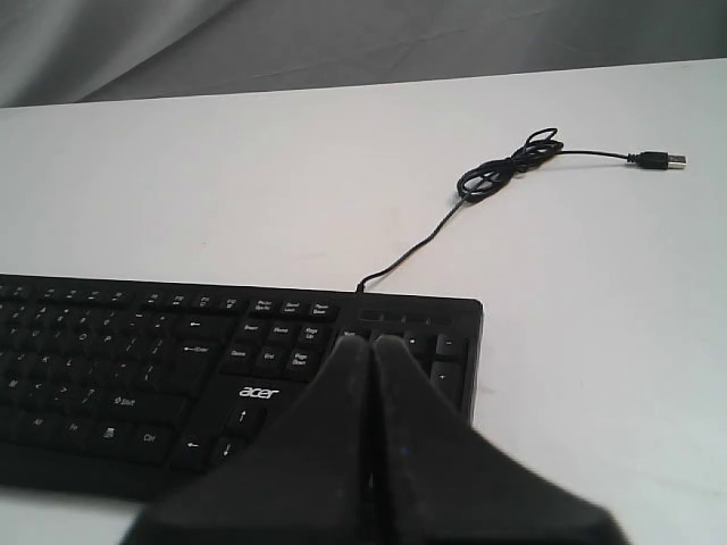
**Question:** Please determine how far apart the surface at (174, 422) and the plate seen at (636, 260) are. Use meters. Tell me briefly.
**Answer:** I don't see any plate in this image.

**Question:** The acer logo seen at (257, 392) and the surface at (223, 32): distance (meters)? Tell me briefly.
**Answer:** ~1.064 meters

